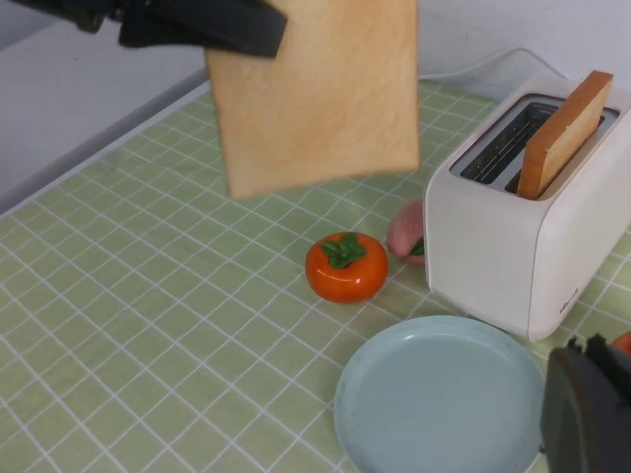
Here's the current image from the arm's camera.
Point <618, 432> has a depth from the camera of 8 centimeters.
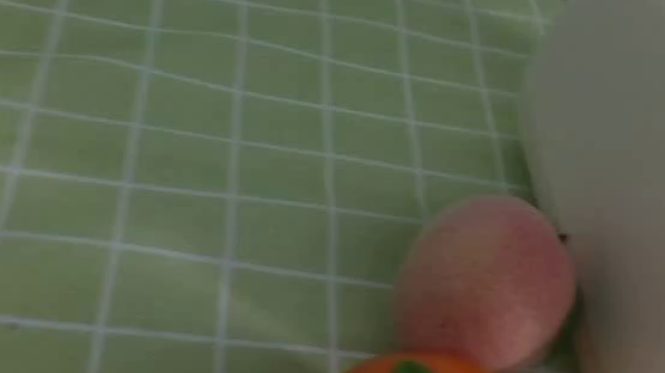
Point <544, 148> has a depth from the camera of 54 centimeters.
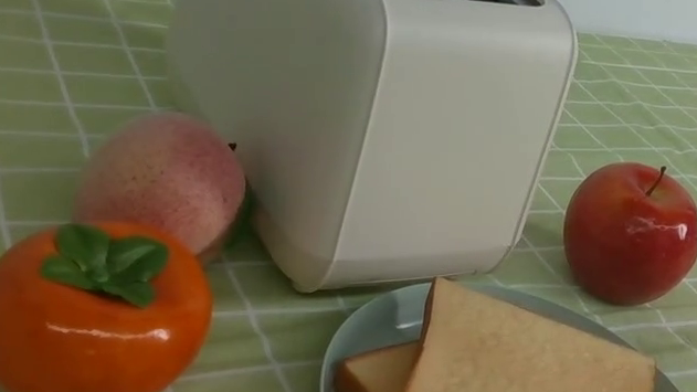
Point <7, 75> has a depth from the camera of 62 centimeters.
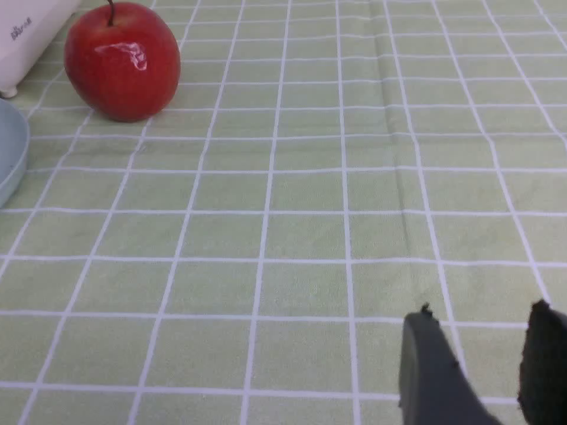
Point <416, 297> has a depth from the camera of 27 centimeters.
